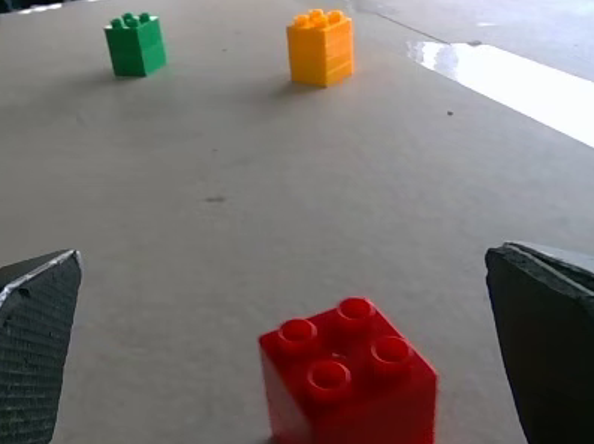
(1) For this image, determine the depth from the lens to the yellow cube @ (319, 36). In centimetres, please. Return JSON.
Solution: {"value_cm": 35.7}
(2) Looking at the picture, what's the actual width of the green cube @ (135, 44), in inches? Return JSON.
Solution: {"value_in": 1.6}
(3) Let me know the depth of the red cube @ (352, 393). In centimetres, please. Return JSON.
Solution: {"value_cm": 12.4}
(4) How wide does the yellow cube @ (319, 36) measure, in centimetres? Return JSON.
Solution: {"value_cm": 4.0}
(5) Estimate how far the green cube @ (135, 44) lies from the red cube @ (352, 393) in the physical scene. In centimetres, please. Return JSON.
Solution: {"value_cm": 35.1}
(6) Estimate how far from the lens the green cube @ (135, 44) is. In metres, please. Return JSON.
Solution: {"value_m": 0.424}
